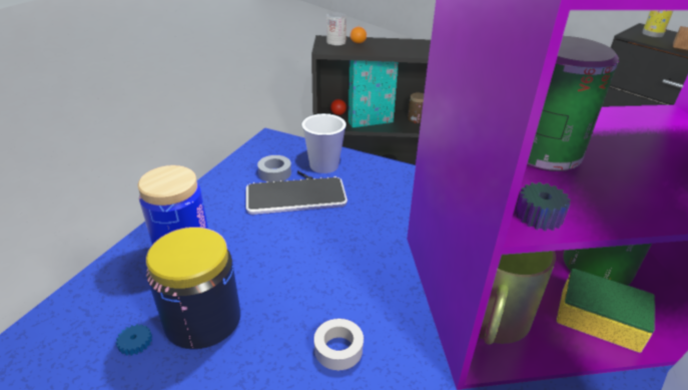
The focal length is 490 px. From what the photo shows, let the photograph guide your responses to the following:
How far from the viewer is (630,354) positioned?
0.516m

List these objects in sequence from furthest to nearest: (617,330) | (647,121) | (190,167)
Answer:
(190,167), (647,121), (617,330)

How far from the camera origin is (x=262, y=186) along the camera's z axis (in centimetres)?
75.9

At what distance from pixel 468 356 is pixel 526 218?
150mm

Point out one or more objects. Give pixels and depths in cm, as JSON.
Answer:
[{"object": "phone", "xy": [294, 196], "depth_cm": 74.1}, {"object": "gear", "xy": [542, 207], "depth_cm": 38.4}, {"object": "jar", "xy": [193, 287], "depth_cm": 47.4}]

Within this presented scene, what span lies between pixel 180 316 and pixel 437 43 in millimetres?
376

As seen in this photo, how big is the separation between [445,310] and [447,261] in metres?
0.057

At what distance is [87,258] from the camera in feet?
6.150

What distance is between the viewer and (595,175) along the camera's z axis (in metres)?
0.461

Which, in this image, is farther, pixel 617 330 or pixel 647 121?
pixel 647 121

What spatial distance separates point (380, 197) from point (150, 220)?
337 millimetres

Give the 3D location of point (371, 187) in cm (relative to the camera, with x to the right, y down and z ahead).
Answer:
(4.4, -1.1, 77.6)

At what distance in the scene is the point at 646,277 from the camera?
2.004 feet

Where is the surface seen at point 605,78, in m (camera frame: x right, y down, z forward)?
(0.225, -0.100, 0.411)

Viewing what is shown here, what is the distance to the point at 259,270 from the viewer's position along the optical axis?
62.4cm

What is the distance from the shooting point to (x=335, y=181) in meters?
0.774

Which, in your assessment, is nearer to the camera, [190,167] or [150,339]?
[150,339]

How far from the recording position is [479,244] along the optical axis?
40.6 centimetres
